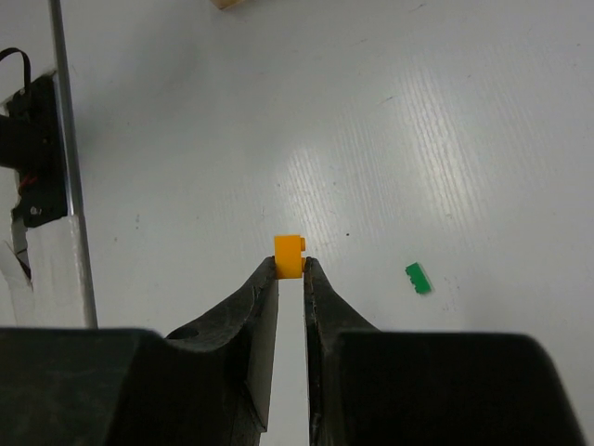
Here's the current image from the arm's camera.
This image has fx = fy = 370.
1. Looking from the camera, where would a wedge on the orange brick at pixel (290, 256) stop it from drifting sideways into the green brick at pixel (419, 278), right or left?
Right
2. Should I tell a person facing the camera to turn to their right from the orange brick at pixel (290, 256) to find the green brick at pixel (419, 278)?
No
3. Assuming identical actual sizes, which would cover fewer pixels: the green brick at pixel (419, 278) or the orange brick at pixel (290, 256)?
The green brick
